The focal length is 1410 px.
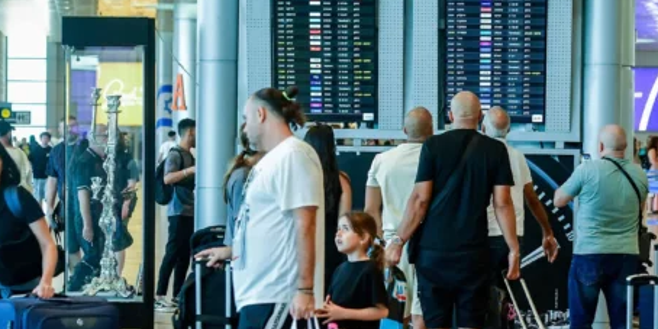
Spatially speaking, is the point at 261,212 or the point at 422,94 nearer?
the point at 261,212

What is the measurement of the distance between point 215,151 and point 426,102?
57.4 inches

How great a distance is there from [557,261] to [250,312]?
4689mm

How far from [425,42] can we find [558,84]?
3.08 feet

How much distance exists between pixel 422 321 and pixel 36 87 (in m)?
48.5

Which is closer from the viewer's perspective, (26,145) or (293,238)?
(293,238)

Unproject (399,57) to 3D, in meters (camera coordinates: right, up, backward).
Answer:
(0.46, 0.71, -9.33)

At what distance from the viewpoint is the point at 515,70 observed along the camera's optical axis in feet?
30.9

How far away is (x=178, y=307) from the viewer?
555cm

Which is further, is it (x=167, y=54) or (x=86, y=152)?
(x=167, y=54)

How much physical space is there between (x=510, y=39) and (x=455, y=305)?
117 inches

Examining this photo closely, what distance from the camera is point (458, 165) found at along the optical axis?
6.87 m

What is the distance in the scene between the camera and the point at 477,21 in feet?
30.8

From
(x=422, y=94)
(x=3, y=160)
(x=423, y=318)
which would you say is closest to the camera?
(x=3, y=160)

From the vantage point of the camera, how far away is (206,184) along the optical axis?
9.59m

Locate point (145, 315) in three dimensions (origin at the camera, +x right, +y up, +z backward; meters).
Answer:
(-1.21, -1.00, -9.42)

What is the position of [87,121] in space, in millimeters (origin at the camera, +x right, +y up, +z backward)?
(-1626, 292, -9644)

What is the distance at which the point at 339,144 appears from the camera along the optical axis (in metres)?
9.39

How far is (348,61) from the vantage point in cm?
939

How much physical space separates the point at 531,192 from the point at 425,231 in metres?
1.32

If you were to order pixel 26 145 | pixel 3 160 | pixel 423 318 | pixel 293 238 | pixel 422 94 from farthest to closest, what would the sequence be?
pixel 26 145 → pixel 422 94 → pixel 423 318 → pixel 3 160 → pixel 293 238

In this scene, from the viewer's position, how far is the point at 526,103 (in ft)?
30.9

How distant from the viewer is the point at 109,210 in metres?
9.64
